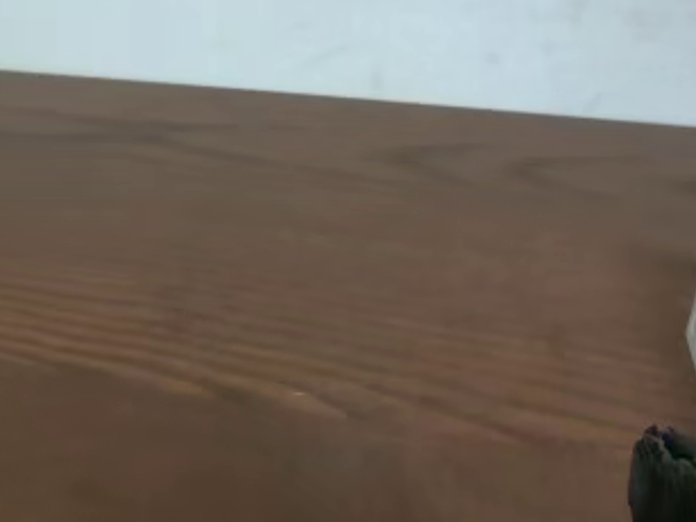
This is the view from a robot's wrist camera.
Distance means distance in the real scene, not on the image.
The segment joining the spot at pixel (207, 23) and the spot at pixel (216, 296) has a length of 284 mm.
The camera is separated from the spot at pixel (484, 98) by 589 mm.
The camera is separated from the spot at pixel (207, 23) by 580 mm.
